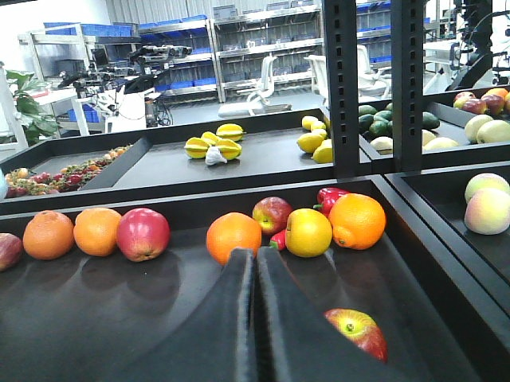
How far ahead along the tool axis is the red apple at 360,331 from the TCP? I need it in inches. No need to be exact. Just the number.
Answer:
8
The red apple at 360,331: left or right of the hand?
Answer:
right
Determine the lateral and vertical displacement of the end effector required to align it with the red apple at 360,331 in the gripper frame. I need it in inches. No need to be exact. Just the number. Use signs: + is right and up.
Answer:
(4, -8)
